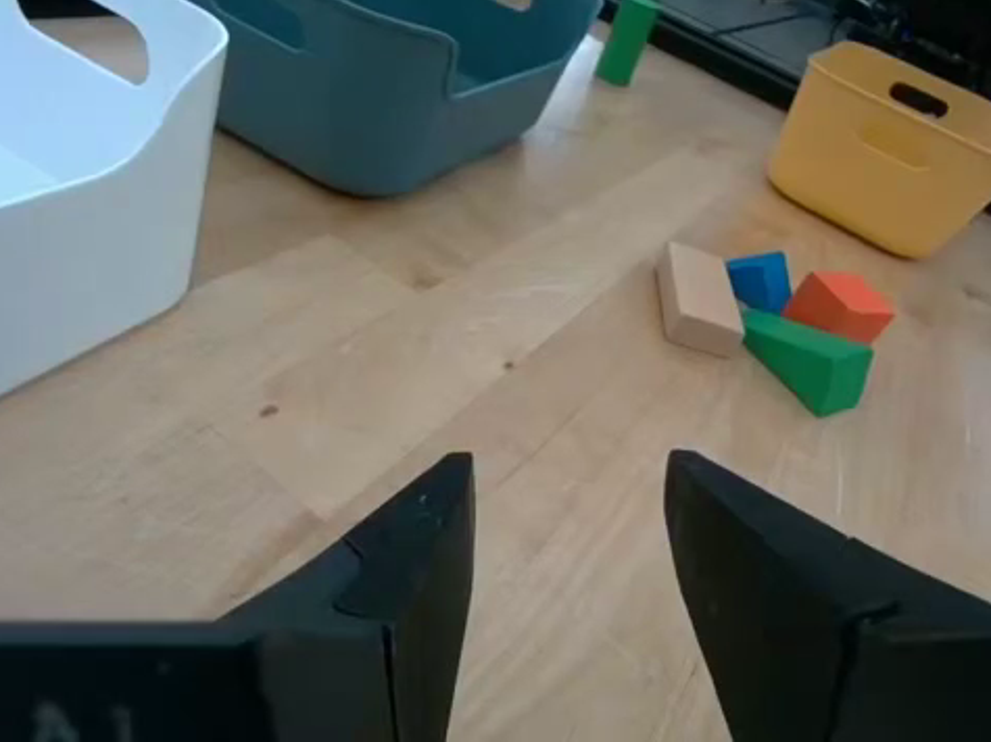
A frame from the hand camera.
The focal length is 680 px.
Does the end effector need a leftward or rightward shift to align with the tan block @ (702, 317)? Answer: right
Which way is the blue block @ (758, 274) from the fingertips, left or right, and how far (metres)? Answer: 0.110 metres to the right
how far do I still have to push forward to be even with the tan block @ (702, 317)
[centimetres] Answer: ~16.8 centimetres
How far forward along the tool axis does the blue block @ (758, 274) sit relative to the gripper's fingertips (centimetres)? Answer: ~21.8 centimetres
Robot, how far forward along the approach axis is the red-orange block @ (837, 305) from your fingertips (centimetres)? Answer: ~18.7 centimetres
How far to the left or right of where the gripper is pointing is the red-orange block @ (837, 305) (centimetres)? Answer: 13.4 centimetres to the right
